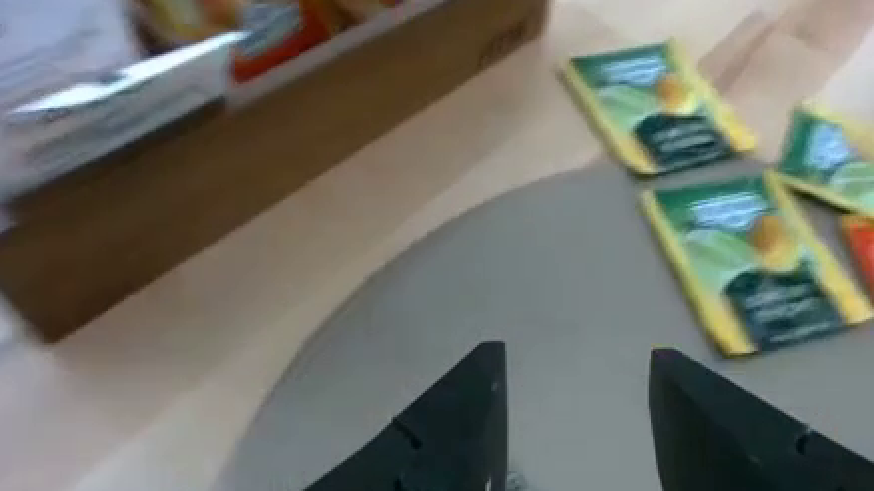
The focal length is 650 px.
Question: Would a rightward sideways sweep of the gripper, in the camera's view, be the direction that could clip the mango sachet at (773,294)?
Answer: Yes

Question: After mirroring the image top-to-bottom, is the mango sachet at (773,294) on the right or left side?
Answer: Right

